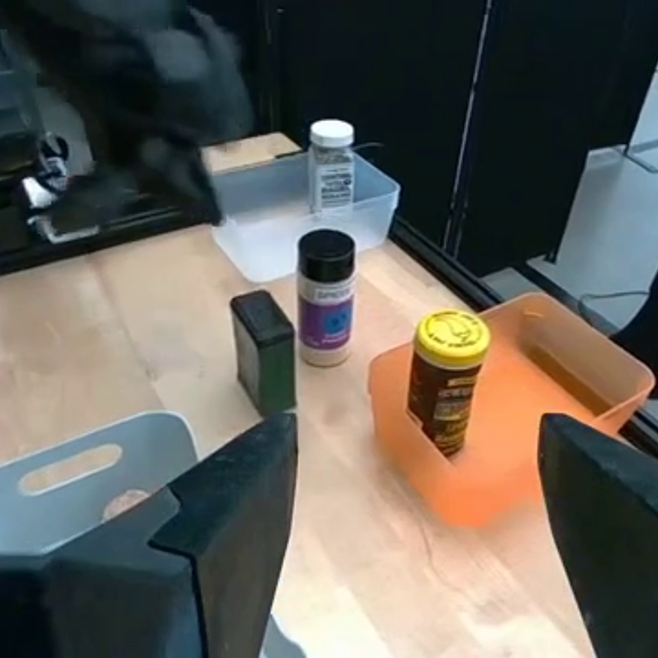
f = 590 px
Q1. If the wrist turned the camera toward the gold-lidded jar, would it be turning left or right?
A1. right

Q2. Scanning sideways across the image, starting from which edge, left or right, would the gold-lidded jar turn up later?
A2. left

